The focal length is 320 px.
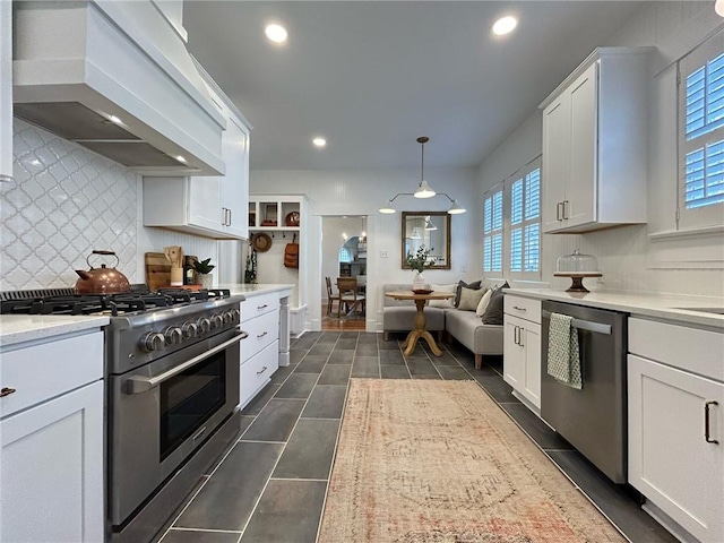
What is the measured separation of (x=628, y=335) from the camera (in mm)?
1410

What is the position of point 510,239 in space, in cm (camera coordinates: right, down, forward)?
(198, -43, 430)

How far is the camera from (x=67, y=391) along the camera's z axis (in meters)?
0.92

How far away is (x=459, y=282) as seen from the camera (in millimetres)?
5305

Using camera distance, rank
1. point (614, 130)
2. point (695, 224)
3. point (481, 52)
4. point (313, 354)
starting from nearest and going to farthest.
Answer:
1. point (695, 224)
2. point (614, 130)
3. point (481, 52)
4. point (313, 354)

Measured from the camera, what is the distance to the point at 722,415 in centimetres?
103

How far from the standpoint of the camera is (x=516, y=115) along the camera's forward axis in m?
3.70

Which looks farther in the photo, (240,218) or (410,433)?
(240,218)

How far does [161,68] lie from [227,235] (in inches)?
62.3

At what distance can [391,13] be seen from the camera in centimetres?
219

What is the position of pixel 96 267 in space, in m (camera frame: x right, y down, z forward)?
(-1.49, -0.02, 1.81)

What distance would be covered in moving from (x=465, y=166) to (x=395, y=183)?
1.23 meters

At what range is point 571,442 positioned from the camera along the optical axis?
5.78 ft

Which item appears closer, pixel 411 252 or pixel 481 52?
pixel 481 52

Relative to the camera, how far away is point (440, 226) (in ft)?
18.6

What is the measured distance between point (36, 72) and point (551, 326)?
2.54 m

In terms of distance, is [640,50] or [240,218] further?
[240,218]

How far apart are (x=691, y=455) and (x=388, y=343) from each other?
3.72 m

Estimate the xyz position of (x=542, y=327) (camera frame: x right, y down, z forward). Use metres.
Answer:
(1.15, 0.36, 2.05)

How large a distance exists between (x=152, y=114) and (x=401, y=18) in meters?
1.80

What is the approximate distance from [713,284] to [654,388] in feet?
2.73

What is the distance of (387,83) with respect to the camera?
9.87ft

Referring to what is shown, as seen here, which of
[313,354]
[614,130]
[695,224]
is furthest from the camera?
[313,354]
